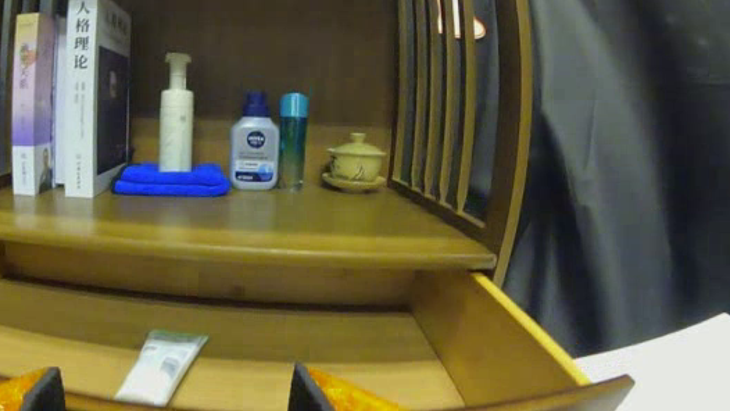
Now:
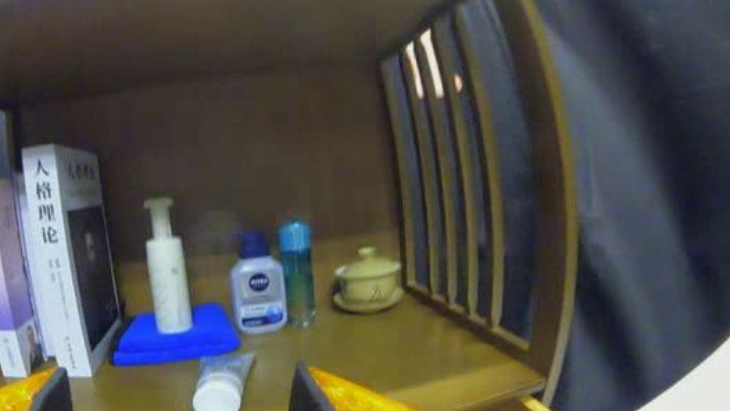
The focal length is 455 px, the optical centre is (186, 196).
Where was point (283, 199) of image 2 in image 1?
[290, 79]
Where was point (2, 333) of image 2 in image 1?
[21, 149]
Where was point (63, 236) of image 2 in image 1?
[92, 66]
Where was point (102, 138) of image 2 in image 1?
[137, 6]
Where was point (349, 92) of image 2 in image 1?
[365, 0]
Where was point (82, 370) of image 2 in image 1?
[86, 190]
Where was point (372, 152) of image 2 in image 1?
[378, 53]
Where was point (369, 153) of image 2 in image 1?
[375, 54]
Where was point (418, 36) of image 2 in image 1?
out of view
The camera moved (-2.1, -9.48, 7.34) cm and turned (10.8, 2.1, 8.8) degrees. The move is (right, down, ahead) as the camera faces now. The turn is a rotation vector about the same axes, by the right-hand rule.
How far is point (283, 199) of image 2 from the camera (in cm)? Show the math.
Same point in image 1: (290, 79)
Lens distortion: too large to triangulate
Depth by eye ≈ 59.2 cm
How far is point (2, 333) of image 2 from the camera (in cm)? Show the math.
Same point in image 1: (21, 149)
Lens distortion: too large to triangulate
Depth by eye ≈ 41.1 cm
